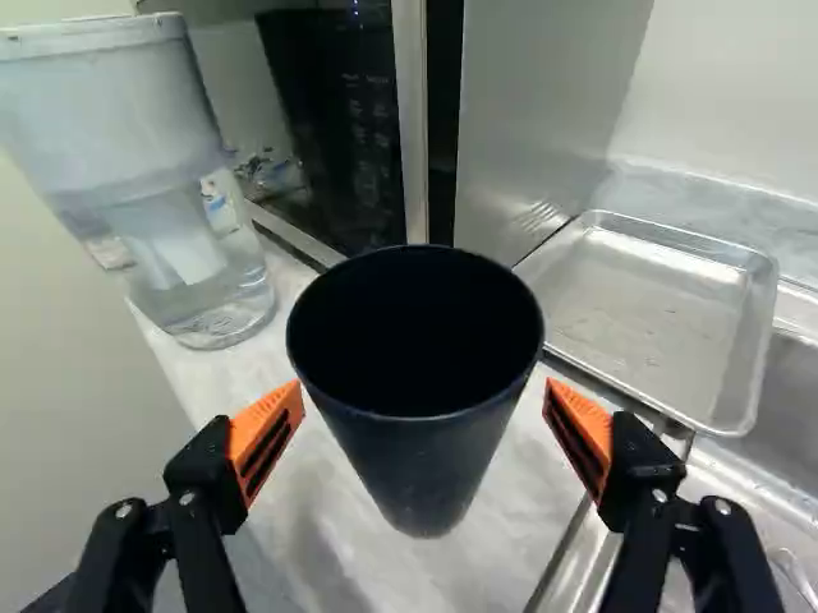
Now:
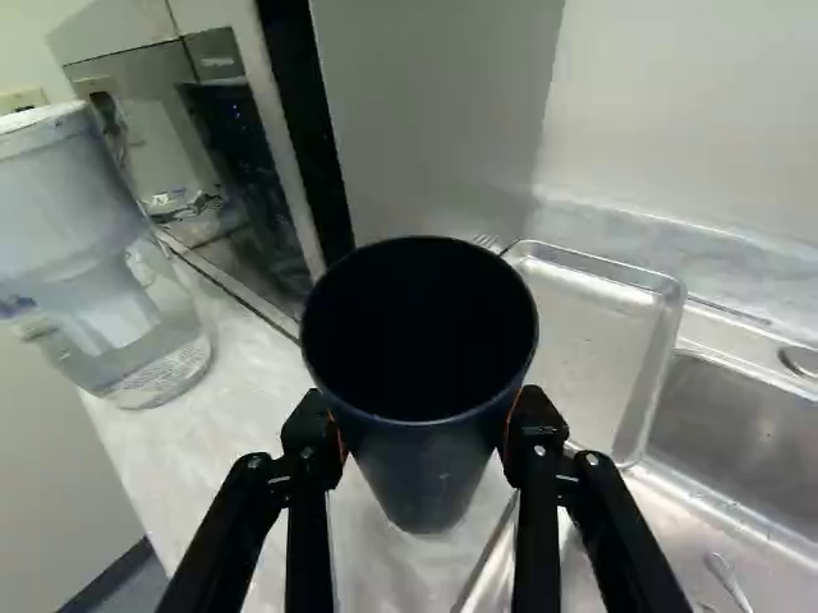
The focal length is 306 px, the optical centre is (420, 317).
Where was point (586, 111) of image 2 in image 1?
[676, 66]
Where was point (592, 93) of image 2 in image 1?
[685, 46]
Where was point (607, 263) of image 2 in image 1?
[686, 235]
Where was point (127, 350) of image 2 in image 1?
[196, 288]
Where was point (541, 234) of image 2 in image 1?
[612, 202]
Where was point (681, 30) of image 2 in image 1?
out of view
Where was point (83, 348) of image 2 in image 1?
[153, 279]
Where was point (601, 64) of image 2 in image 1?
[698, 14]
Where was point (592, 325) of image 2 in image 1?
[671, 298]
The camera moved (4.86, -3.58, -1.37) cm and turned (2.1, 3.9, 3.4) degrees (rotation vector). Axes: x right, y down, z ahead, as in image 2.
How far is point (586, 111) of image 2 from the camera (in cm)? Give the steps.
In image 1: (676, 66)
Lens distortion: too large to triangulate
Depth ≈ 41.5 cm
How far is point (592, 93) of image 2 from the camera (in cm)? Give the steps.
In image 1: (685, 46)
Lens distortion: too large to triangulate
Depth ≈ 40.1 cm
